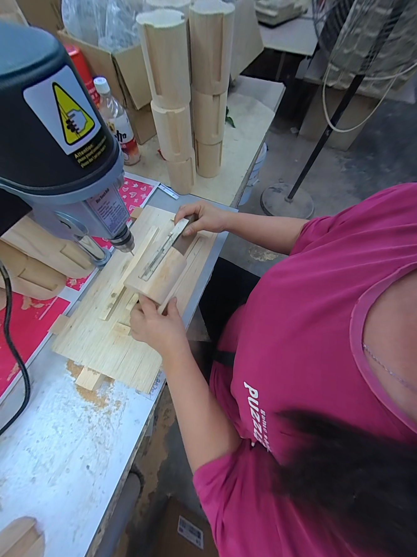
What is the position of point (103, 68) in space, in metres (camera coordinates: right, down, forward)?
(-0.273, -0.545, 0.459)

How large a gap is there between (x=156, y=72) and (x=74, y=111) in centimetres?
32.9

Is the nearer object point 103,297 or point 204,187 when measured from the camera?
point 103,297

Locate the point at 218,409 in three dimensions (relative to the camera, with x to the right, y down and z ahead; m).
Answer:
(0.014, 0.188, 0.254)

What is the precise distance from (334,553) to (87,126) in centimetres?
32.8

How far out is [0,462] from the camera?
0.29 meters

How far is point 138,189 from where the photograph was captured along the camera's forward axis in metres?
0.54

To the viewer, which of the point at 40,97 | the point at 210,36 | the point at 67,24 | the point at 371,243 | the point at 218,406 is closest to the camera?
the point at 40,97

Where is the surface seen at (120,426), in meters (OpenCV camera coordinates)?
(-0.157, 0.264, 0.316)

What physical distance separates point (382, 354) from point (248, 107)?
920 millimetres

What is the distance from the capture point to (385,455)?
100 mm

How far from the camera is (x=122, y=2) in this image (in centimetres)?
44.2

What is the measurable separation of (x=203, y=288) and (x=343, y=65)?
2087mm

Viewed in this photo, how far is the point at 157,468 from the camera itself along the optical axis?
0.80m

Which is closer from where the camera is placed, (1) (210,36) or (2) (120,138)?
(1) (210,36)

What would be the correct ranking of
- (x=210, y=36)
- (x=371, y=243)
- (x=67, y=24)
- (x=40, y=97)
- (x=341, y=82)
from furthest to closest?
(x=341, y=82)
(x=67, y=24)
(x=210, y=36)
(x=371, y=243)
(x=40, y=97)

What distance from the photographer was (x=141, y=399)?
13.04 inches

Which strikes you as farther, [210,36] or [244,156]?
[244,156]

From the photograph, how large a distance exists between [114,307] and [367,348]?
0.39 meters

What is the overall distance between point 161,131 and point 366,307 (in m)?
0.48

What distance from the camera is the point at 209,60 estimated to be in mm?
332

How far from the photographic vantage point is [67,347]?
335 millimetres

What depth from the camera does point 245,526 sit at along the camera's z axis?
165 mm
